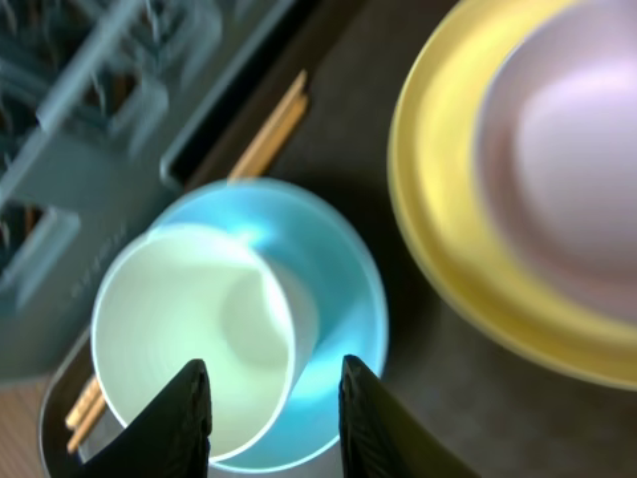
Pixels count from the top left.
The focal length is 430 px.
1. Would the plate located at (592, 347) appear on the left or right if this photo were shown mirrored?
left
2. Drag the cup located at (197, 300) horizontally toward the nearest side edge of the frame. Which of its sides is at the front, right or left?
left
